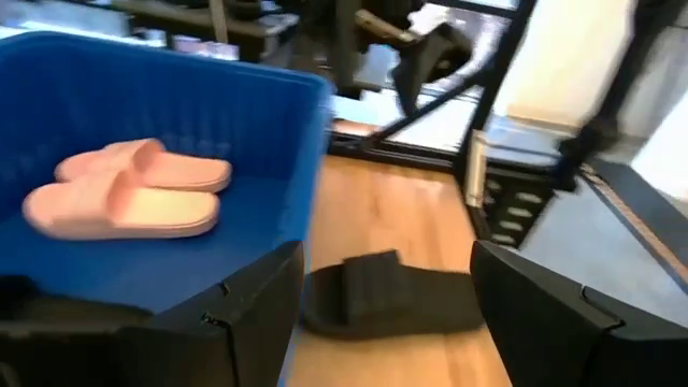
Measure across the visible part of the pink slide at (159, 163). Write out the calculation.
True size ≈ 25.8 cm
Endpoints: (69, 157), (230, 169)
Size in the image = √((230 - 69)² + (169 - 157)²) = 161 px
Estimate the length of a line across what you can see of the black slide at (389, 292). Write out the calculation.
True size ≈ 10.3 cm
Endpoints: (387, 252), (393, 335)
Size in the image = √((393 - 387)² + (335 - 252)²) = 83 px
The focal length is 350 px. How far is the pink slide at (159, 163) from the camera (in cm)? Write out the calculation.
Distance = focal length · true size / size in the image = 350 · 25.8 / 161 = 56.1 cm
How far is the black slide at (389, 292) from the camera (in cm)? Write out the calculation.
Distance = focal length · true size / size in the image = 350 · 10.3 / 83 = 43.4 cm
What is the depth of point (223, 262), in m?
0.477
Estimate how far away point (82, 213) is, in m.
0.450
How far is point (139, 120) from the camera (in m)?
0.592
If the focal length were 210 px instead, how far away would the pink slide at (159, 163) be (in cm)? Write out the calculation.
Distance = focal length · true size / size in the image = 210 · 25.8 / 161 = 33.7 cm
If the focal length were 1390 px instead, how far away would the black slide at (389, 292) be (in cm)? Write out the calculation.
Distance = focal length · true size / size in the image = 1390 · 10.3 / 83 = 172.5 cm
